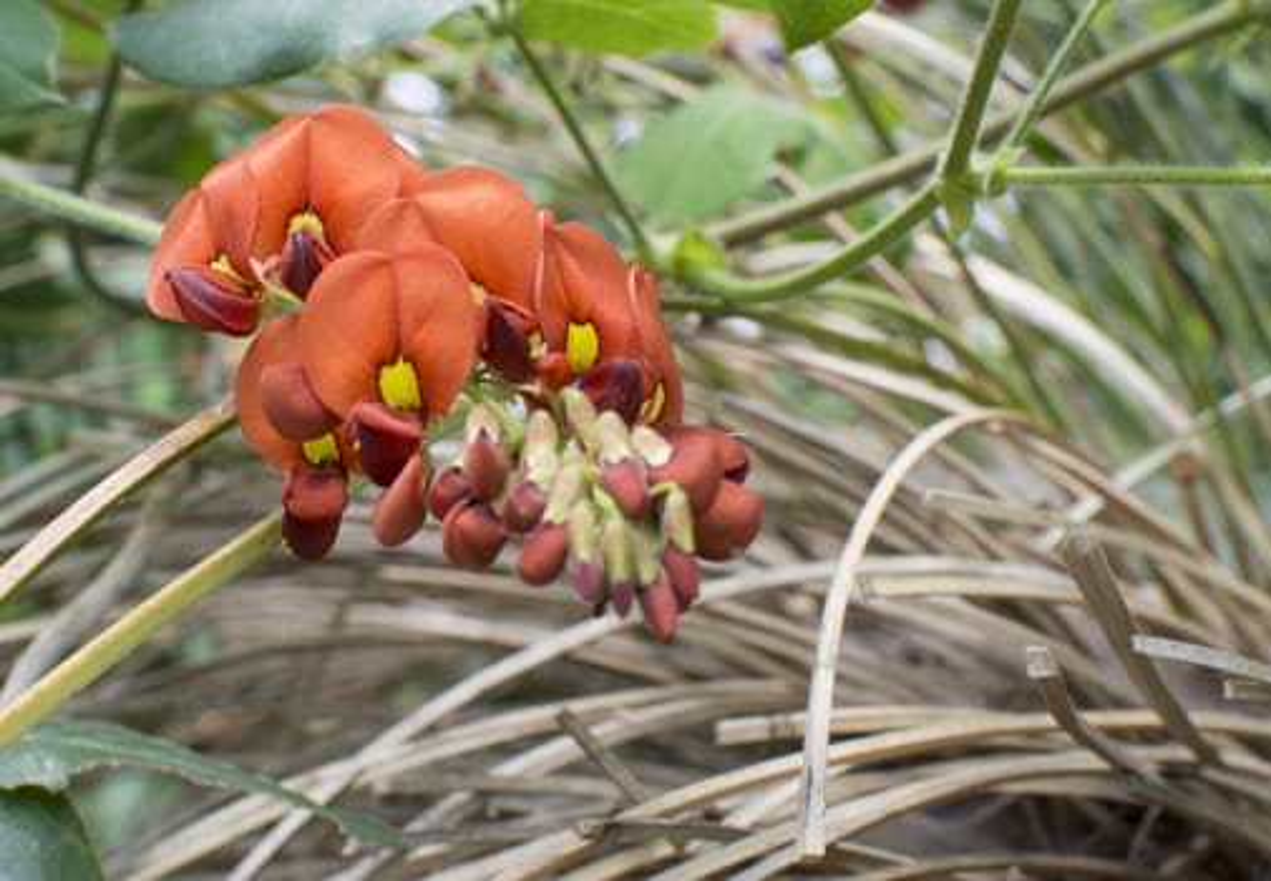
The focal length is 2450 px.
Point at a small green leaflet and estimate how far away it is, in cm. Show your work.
Pixel: (708, 154)
Edges: (625, 192), (801, 109)
Size in the image = √((801 − 625)² + (192 − 109)²) = 195 px
Actual size ≈ 3.0 cm
Distance = focal length × actual size / size in the image = 2450 × 3.0 / 195 = 37.7 cm
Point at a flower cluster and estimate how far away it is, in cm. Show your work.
Pixel: (454, 363)
Edges: (192, 192), (731, 555)
Size in the image = √((731 − 192)² + (555 − 192)²) = 650 px
Actual size ≈ 6.1 cm
Distance = focal length × actual size / size in the image = 2450 × 6.1 / 650 = 23.0 cm
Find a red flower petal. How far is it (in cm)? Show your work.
Pixel: (388, 325)
Edges: (300, 346), (471, 308)
Size in the image = √((471 − 300)² + (346 − 308)²) = 175 px
Actual size ≈ 1.6 cm
Distance = focal length × actual size / size in the image = 2450 × 1.6 / 175 = 22.4 cm
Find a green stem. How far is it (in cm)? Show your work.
Pixel: (824, 268)
Edges: (705, 293), (937, 205)
Size in the image = √((937 − 705)² + (293 − 205)²) = 248 px
Actual size ≈ 2.7 cm
Distance = focal length × actual size / size in the image = 2450 × 2.7 / 248 = 26.7 cm
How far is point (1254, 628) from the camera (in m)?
0.33
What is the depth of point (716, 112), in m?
0.38
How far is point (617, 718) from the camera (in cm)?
31.7
